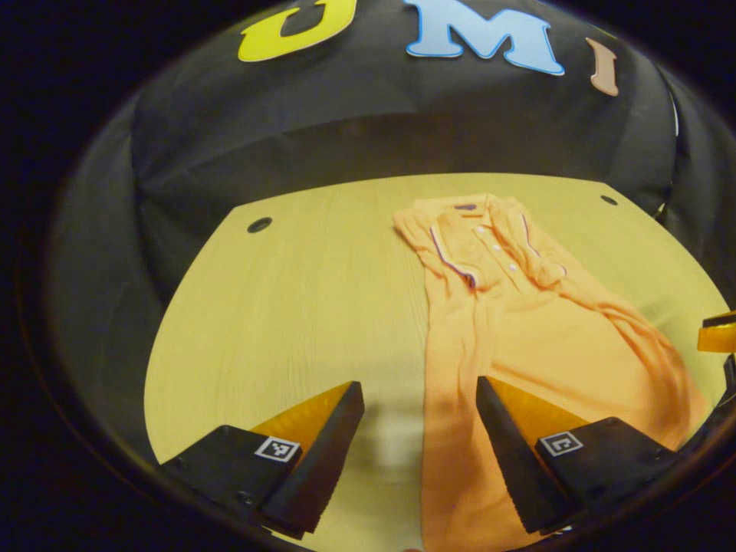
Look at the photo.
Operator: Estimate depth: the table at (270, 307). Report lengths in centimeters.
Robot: 30.4 cm
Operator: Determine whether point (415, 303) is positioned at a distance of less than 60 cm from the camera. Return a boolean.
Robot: true
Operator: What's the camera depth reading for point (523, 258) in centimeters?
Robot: 27.5 cm
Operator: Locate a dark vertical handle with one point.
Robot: no dark vertical handle visible
